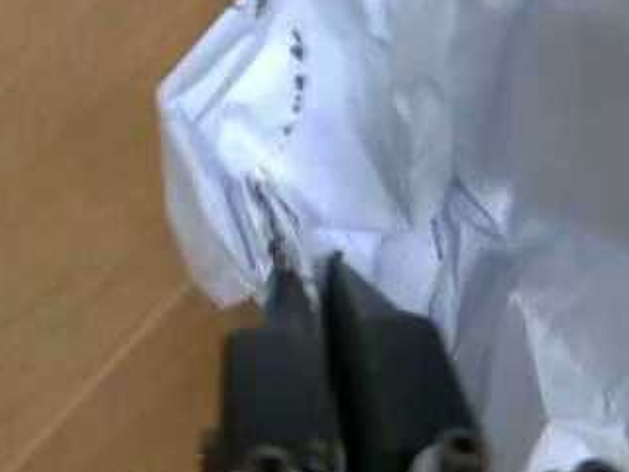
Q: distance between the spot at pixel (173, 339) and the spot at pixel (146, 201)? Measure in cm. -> 3.4 cm
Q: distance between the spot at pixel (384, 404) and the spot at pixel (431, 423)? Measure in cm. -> 0.8 cm
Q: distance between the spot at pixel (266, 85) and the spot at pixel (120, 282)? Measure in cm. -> 6.9 cm
